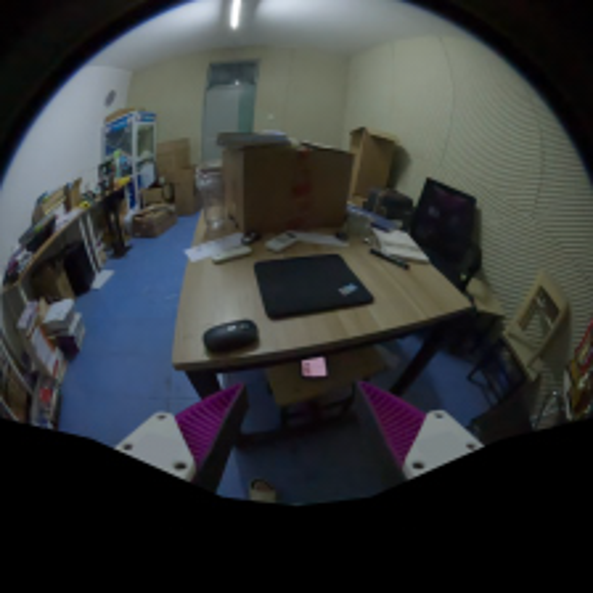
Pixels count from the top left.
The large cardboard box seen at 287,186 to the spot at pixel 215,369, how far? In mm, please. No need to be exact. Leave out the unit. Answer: 595
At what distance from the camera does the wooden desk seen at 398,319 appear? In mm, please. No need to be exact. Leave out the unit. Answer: 491
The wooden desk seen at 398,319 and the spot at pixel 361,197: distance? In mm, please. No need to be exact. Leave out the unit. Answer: 2083
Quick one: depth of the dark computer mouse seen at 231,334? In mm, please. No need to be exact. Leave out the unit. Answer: 391
